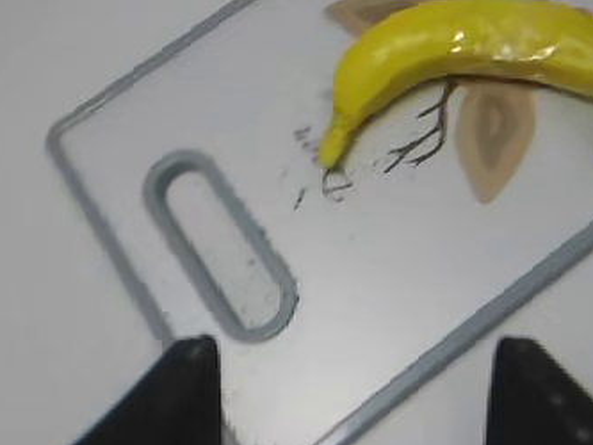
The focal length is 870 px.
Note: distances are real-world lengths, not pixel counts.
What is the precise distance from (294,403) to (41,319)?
14.2cm

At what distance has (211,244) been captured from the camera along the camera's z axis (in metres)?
0.436

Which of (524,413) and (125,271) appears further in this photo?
(125,271)

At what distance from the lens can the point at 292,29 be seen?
1.517 feet

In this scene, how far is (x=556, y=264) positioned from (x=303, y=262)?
4.62 inches

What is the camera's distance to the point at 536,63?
38.9 cm

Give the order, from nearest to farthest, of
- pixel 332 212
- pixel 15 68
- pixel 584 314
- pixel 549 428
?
pixel 549 428 < pixel 584 314 < pixel 332 212 < pixel 15 68

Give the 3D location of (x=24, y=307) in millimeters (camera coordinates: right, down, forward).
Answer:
(-139, 43, 459)

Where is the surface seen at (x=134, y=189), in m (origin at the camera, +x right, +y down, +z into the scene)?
(-0.084, -0.017, 0.458)

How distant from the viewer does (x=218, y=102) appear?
0.461 meters

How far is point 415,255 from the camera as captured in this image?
40.6cm

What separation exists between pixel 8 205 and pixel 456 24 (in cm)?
25.6

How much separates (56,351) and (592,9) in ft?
1.031

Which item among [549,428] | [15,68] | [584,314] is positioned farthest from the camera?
[15,68]

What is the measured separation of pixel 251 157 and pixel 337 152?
54 millimetres

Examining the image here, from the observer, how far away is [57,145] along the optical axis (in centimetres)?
48.0

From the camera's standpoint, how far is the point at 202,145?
0.456 m

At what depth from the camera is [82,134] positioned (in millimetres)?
478

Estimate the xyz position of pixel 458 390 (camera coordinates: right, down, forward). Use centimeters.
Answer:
(7.2, 7.4, 38.7)

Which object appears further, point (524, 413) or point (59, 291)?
point (59, 291)

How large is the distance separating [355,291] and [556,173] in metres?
0.108

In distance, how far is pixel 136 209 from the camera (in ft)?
1.492

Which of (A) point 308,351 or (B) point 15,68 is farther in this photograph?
(B) point 15,68
